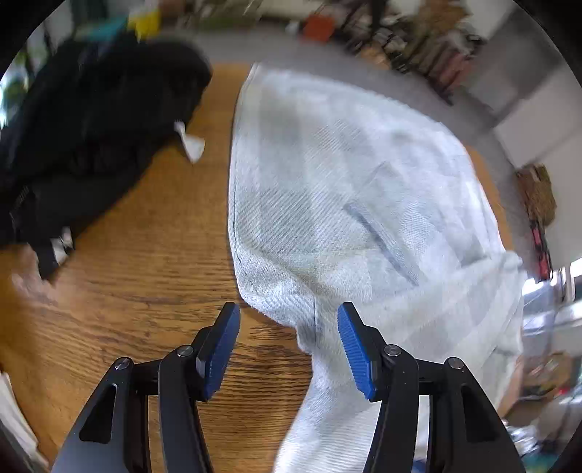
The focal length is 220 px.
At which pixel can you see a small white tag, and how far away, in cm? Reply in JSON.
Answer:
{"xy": [191, 144], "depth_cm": 18.9}

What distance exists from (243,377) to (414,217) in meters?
0.233

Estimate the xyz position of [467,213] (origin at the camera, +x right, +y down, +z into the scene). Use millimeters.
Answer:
(276, -53, 264)

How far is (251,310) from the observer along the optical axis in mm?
165

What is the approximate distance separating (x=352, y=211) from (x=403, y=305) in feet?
0.341

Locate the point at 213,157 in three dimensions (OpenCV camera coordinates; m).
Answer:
(-0.074, -0.088, 0.199)

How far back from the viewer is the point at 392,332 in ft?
0.574

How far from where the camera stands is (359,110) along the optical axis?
0.901 feet

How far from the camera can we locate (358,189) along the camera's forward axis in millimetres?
224

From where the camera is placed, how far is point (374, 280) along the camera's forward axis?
7.57 inches

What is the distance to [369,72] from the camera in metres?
1.292

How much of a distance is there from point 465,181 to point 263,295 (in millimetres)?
381

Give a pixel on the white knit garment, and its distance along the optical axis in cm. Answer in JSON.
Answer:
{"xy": [338, 203], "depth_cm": 21.3}

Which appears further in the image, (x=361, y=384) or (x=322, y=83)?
(x=322, y=83)

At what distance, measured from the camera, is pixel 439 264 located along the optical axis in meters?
0.214

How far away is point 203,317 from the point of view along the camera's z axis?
155 millimetres

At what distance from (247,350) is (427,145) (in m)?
0.382

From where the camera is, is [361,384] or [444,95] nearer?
[361,384]

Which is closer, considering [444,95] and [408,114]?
[408,114]
